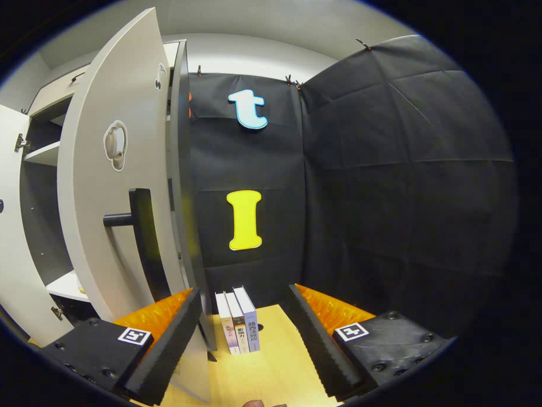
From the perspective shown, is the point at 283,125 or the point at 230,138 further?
the point at 283,125

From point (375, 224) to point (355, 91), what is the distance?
24.77 inches

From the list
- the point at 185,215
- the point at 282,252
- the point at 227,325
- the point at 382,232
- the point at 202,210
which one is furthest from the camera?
the point at 282,252

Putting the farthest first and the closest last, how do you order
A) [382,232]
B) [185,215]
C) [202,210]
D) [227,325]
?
[202,210], [382,232], [227,325], [185,215]

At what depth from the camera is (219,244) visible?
75.8 cm

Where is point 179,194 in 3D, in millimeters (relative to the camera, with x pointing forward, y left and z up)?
(299, 158, 18)

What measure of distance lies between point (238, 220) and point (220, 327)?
52.6 centimetres

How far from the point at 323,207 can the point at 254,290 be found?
56.1 cm

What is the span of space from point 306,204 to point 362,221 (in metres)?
0.347

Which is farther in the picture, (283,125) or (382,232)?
(283,125)

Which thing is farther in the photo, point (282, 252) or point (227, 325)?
point (282, 252)

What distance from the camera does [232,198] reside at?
0.792 metres

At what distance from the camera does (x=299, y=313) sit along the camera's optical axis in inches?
4.18

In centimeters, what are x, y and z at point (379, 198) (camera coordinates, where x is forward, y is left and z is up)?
(60.6, -40.0, 2.2)

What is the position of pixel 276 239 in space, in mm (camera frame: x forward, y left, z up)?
(892, -29, -195)

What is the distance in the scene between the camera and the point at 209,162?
0.757m

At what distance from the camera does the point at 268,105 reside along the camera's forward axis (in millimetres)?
926

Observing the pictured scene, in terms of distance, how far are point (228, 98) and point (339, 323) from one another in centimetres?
104.9

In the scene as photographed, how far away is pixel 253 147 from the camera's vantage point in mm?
856

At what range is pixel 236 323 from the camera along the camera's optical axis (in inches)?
15.80

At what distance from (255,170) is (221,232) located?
1.151 feet

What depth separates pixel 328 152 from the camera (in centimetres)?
82.2

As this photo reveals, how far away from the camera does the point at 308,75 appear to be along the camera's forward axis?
1096 mm
